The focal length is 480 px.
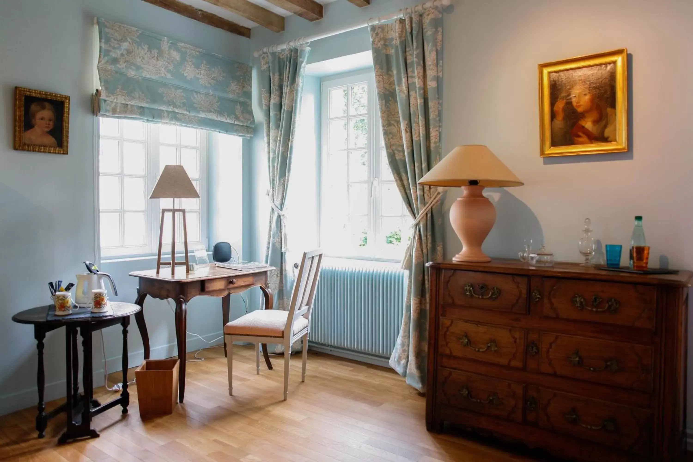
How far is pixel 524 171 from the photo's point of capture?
2795 millimetres

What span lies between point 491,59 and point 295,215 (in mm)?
1973

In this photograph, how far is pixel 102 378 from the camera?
324 cm

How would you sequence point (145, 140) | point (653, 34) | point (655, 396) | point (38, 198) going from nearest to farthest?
point (655, 396) < point (653, 34) < point (38, 198) < point (145, 140)

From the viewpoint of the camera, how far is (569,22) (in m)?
2.62

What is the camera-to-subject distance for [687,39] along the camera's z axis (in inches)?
91.0

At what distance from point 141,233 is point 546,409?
299cm

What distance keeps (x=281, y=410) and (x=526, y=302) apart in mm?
1526

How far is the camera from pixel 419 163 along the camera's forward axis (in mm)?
3111

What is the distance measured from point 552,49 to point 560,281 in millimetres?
1351

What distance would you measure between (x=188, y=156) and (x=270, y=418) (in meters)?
2.30

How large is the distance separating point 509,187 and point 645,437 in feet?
4.71

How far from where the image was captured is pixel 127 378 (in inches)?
119

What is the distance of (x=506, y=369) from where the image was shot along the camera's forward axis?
2.34 m

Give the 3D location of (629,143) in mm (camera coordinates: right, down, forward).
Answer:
(1455, -452, 2465)

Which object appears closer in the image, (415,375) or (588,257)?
(588,257)

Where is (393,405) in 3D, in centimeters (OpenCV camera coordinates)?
(29, 105, 288)

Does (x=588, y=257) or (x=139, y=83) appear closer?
(x=588, y=257)

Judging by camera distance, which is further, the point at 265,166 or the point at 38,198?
the point at 265,166

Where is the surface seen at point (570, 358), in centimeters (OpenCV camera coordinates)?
(101, 58, 217)

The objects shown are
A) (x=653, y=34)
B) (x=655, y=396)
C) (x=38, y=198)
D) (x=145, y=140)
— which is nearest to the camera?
(x=655, y=396)

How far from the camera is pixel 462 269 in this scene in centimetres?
247

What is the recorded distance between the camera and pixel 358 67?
12.7 feet
